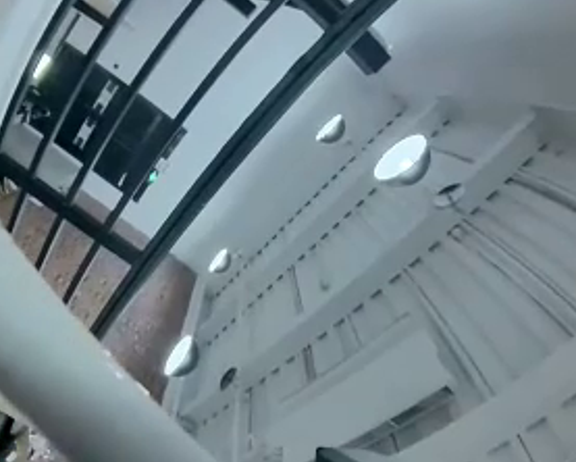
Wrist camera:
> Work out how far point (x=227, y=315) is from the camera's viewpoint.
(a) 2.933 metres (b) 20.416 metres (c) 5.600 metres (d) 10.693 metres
c
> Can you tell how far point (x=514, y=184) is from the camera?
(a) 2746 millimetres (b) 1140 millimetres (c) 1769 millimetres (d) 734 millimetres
a
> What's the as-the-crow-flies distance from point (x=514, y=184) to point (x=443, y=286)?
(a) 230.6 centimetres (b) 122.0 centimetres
b
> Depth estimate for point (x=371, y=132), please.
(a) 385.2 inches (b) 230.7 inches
b
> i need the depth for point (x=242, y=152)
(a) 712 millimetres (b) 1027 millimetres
b
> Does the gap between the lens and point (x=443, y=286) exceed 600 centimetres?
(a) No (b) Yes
a
